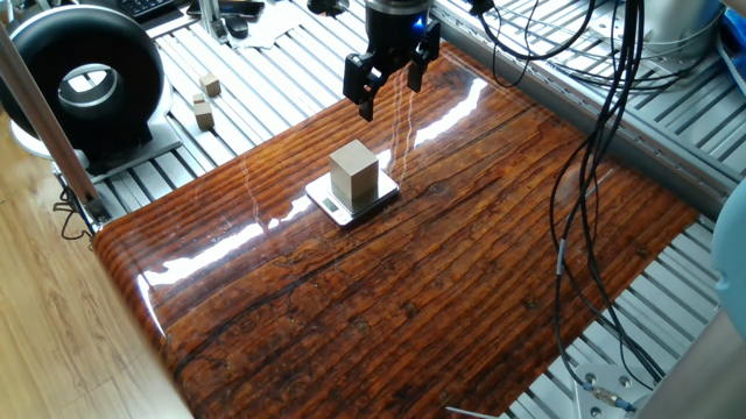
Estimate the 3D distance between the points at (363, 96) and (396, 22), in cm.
10.8
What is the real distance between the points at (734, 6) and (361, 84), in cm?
39.1
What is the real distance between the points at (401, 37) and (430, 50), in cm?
11.6
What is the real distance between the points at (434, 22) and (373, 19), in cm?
10.3
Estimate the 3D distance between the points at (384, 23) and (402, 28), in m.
0.022
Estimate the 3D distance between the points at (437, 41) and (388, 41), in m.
0.106
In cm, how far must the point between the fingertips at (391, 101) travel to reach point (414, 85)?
4.3
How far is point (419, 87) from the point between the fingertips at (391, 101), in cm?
4.5
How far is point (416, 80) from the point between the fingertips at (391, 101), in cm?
4.6
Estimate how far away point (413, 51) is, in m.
0.672
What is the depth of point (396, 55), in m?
0.654
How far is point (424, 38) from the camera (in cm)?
71.2
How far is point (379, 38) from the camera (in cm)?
62.8
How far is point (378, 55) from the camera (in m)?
0.645
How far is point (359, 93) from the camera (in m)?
0.663
